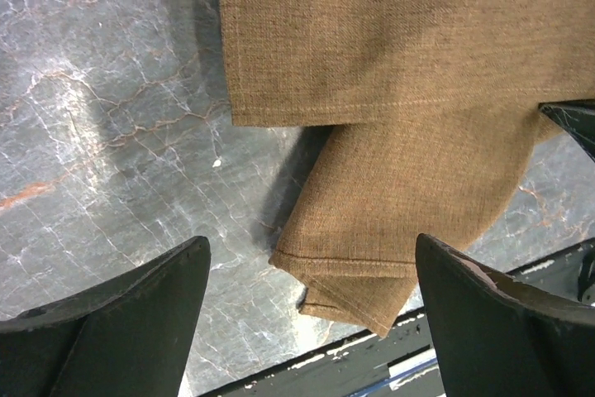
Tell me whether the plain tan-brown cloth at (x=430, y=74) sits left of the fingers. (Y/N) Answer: N.
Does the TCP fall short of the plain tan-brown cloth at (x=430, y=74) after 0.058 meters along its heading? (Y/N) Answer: Y.
